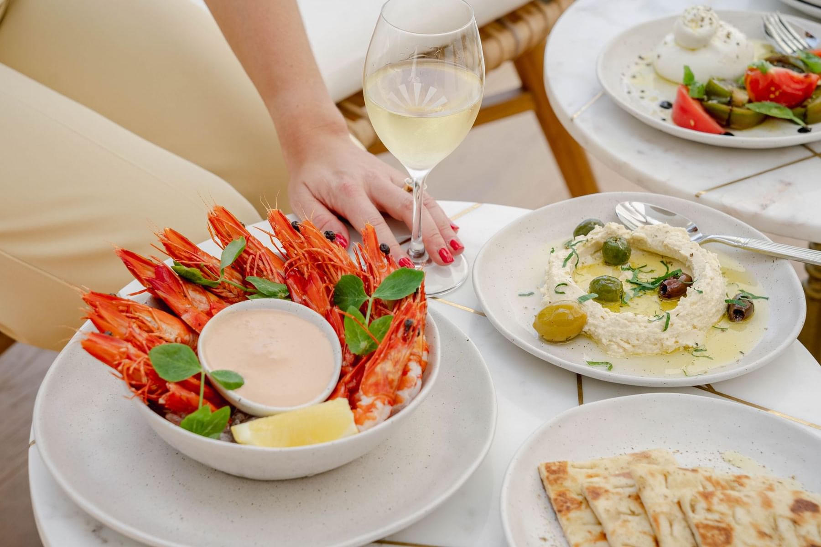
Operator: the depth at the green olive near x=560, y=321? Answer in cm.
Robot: Approx. 79.8 cm
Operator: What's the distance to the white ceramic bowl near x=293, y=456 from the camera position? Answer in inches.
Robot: Approx. 24.8 in
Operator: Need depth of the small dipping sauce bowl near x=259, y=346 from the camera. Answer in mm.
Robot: Approx. 679 mm
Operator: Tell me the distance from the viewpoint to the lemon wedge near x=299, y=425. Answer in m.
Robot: Approx. 0.634 m
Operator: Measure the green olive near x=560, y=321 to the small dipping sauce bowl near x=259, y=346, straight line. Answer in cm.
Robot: Approx. 23.2 cm
